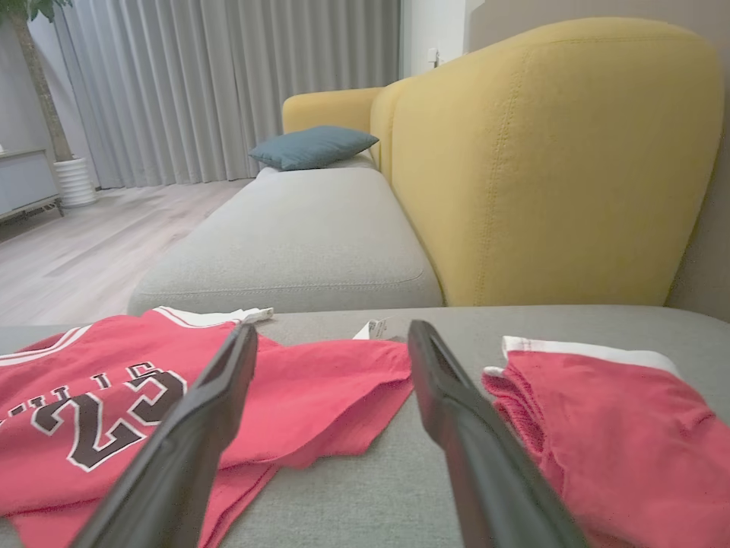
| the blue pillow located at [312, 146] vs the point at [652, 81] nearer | The point at [652, 81] |
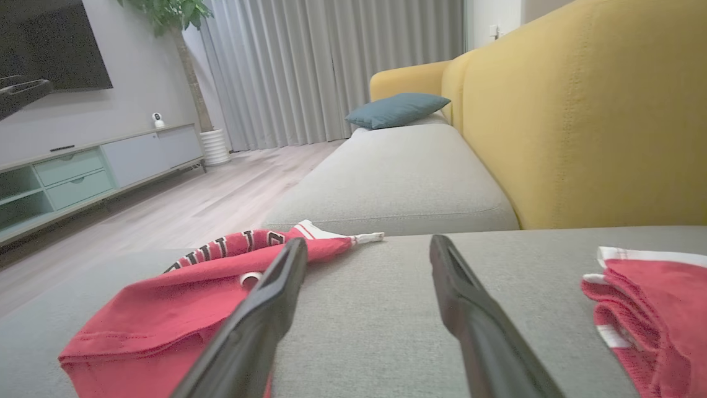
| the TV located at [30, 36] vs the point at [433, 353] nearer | The point at [433, 353] |
